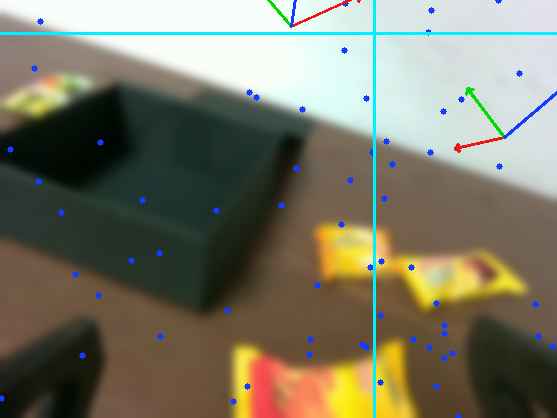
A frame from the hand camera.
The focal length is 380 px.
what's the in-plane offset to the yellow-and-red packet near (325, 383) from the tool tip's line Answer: right: 1.1 in; down: 4.8 in
